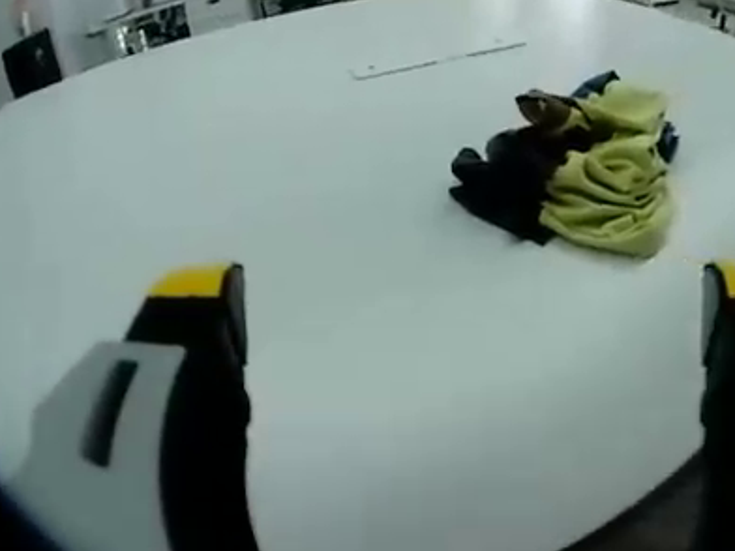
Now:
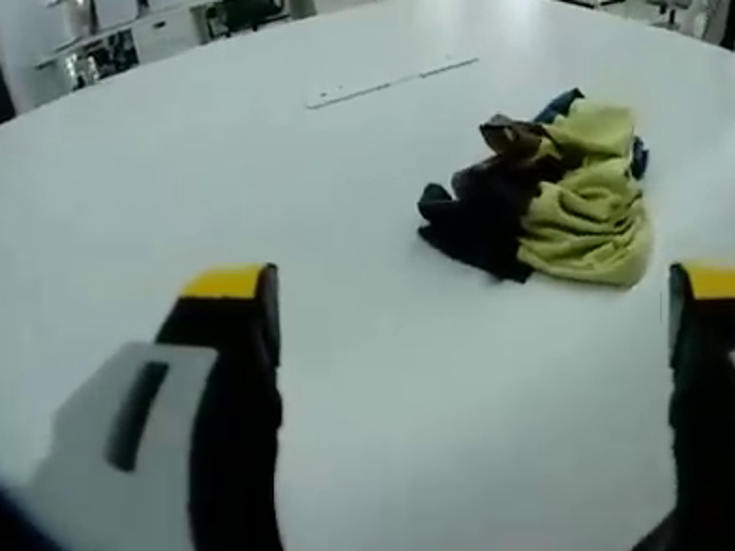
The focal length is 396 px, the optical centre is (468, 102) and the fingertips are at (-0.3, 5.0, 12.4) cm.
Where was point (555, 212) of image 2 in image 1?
[579, 179]
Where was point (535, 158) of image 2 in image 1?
[564, 127]
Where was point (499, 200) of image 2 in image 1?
[530, 168]
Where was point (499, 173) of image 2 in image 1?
[532, 141]
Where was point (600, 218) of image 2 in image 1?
[622, 189]
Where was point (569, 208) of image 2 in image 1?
[593, 177]
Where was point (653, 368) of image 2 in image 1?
[663, 341]
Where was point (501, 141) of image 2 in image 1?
[535, 111]
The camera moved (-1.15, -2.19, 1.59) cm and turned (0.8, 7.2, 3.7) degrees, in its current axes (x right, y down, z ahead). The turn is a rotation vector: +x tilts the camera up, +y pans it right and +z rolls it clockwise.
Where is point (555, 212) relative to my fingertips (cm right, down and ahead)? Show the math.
In image 1: (579, 179)
Lens distortion: small
With the camera's turn undone = (579, 179) rotated by (-0.8, -7.2, -3.7) degrees = (532, 177)
Shift in y = 177 - 212 = -35 px
Pixels from centre = 177 - 102 = 75 px
Depth = (focal length × move down - pixels from centre × move ahead) / shift = (396 × (-2.19) - 75 × 1.59) / (-35) = (-867.24 - 119.25) / (-35) = -986.49 / (-35) = 28.2 cm
Right of the camera ≈ 6.5 cm
Down from the camera ≈ 8.2 cm
From the fingertips = (right, down, depth) - fingertips = (6.5, 8.2, 28.2) - (-0.3, 5.0, 12.4) = (6.8, 3.2, 15.8) cm
Is that point where the fingertips would close? no
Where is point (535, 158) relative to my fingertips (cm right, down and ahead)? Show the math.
In image 1: (564, 127)
Lens distortion: small
With the camera's turn undone = (564, 127) rotated by (-0.8, -7.2, -3.7) degrees = (514, 127)
Shift in y = 127 - 158 = -31 px
Pixels from centre = 127 - 102 = 25 px
Depth = (focal length × move down - pixels from centre × move ahead) / shift = (396 × (-2.19) - 25 × 1.59) / (-31) = (-867.24 - 39.75) / (-31) = -906.99 / (-31) = 29.3 cm
Right of the camera = (x - centre x) × depth / focal length = (535 - 468) × 29.3 / 396 = 5.0 cm
Down from the camera = (y - centre y) × depth / focal length = (158 - 102) × 29.3 / 396 = 4.1 cm
From the fingertips = (right, down, depth) - fingertips = (5.0, 4.1, 29.3) - (-0.3, 5.0, 12.4) = (5.3, -0.9, 16.9) cm
Is that point where the fingertips would close? no
